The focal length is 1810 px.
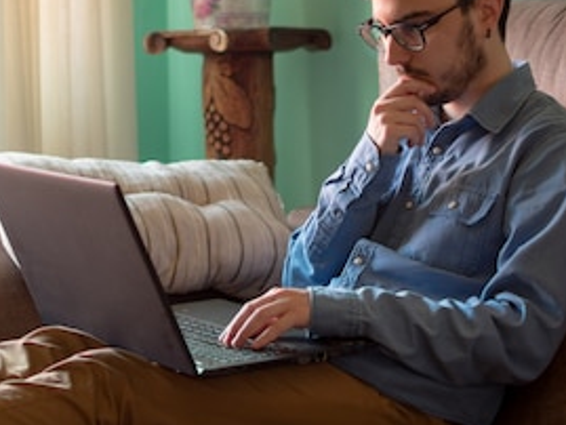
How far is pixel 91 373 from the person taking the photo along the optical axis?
223 centimetres

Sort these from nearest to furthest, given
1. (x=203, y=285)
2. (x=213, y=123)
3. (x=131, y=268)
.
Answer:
(x=131, y=268), (x=203, y=285), (x=213, y=123)

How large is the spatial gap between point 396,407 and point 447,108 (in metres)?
0.45

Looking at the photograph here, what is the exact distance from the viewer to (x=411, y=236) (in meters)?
2.48

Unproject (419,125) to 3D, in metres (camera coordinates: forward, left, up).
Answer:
(2.50, -0.19, 0.12)

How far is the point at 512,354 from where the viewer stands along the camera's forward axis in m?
2.27

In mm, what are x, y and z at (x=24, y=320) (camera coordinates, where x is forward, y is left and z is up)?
(2616, 372, -156)

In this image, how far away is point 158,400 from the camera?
2.23 m

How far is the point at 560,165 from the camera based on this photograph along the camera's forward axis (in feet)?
7.62

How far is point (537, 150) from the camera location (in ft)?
7.73

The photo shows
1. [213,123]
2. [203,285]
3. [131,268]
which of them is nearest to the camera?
[131,268]

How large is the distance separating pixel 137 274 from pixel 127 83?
1.75 meters

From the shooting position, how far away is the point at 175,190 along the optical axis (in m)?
2.89

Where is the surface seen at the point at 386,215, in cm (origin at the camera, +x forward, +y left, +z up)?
(257, -15, 0)

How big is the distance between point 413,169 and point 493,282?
1.04 feet

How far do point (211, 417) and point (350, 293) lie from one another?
238mm

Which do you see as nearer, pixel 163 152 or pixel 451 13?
pixel 451 13

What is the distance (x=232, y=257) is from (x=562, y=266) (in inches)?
25.5

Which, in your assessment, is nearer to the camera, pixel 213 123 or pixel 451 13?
pixel 451 13

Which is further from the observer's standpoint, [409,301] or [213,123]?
[213,123]

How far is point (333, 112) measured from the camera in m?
3.65

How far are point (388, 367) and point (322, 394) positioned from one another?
96 mm

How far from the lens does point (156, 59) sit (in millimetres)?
4117
